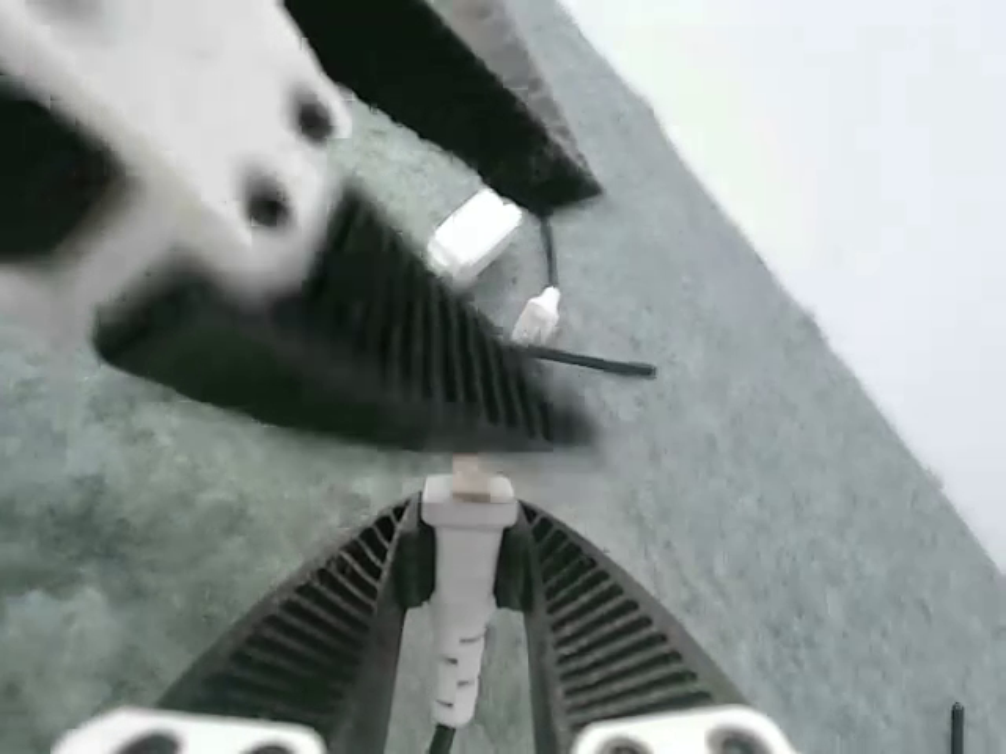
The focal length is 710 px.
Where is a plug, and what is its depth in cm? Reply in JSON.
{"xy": [536, 325], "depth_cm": 29.8}
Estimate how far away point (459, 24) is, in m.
0.10
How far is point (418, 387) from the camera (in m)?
0.08
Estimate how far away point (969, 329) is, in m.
0.41
